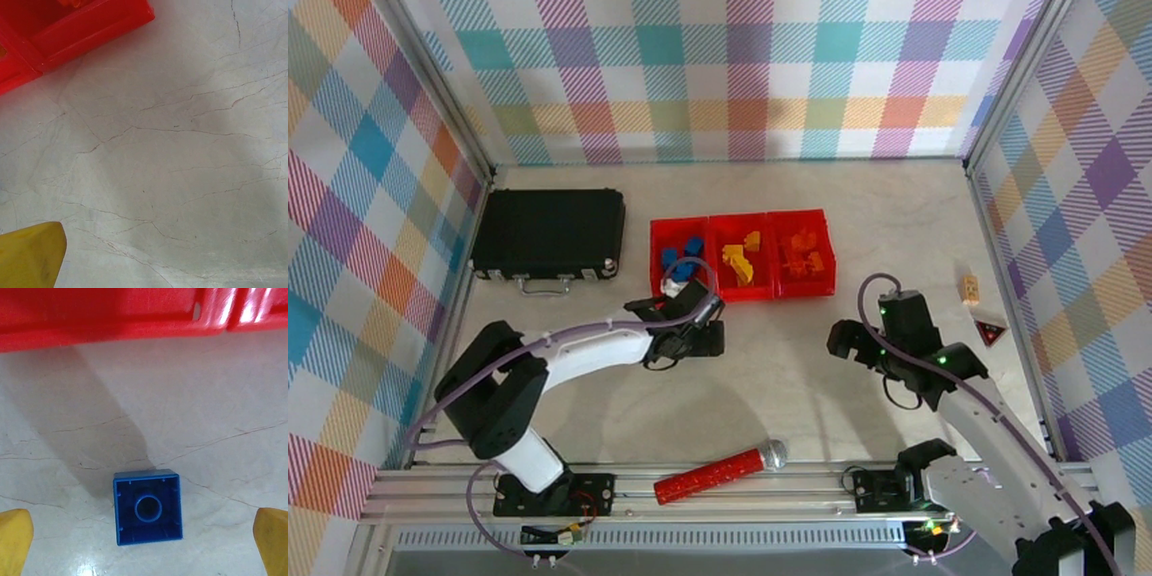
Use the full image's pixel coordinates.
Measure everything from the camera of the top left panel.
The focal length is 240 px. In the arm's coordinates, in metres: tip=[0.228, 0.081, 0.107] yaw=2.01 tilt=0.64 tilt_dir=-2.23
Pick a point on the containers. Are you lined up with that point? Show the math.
Containers: at (79, 30)
Where the gripper would land if lowered straight down: (221, 200)
Gap right in the picture ≈ -0.101 m
Gap up in the picture ≈ 0.137 m
Picture right, in the arm's axes = (cos(yaw), sin(yaw)) = (cos(2.01), sin(2.01)) = (-0.425, 0.905)
Picture up, in the arm's axes = (-sin(yaw), cos(yaw)) = (-0.905, -0.425)
Move = gap right * picture right + gap up * picture up = -0.101 * (-0.425, 0.905) + 0.137 * (-0.905, -0.425) = (-0.081, -0.150) m
New position = tip + move = (0.228, 0.081) + (-0.081, -0.150) = (0.147, -0.069) m
Distance to move = sqrt((-0.081)^2 + (-0.150)^2) = 0.170 m
Lined up (within 0.02 m)? 0.170 >= 0.02, so no
